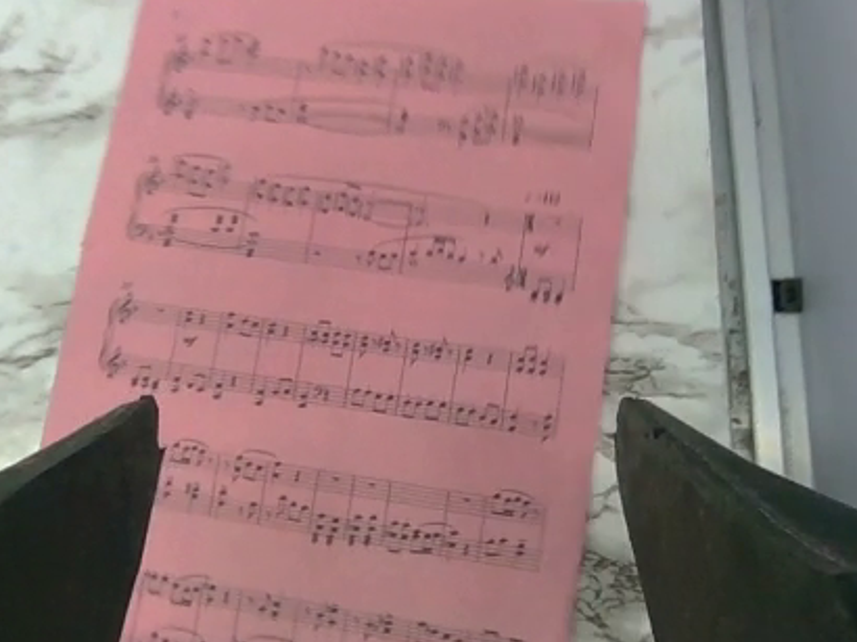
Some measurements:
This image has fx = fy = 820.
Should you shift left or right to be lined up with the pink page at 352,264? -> left
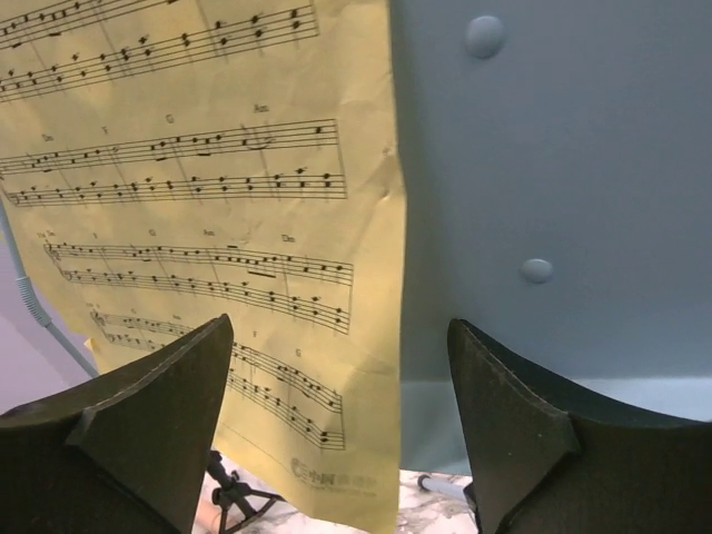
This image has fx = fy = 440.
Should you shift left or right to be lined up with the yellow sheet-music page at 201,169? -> left
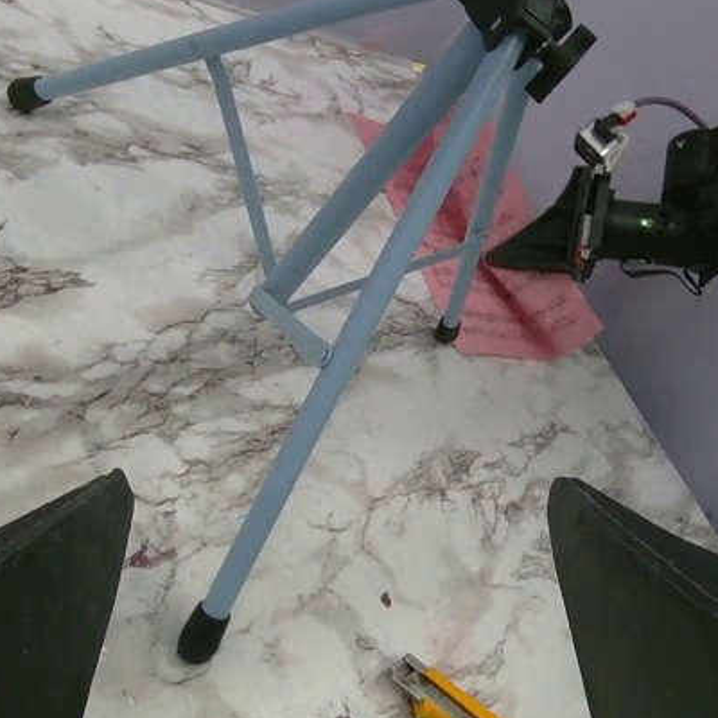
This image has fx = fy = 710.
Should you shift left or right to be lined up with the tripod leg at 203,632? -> left
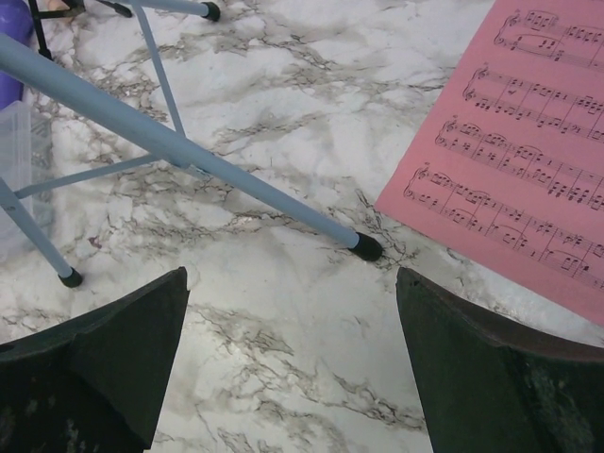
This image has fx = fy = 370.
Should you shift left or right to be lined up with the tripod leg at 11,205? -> left
